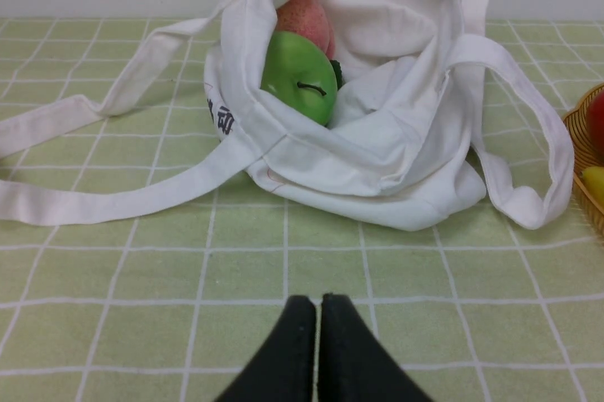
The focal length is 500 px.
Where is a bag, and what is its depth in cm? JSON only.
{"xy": [376, 169], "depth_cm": 29.3}
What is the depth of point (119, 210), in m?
0.328
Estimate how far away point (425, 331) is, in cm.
26.8
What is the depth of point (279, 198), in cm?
34.0
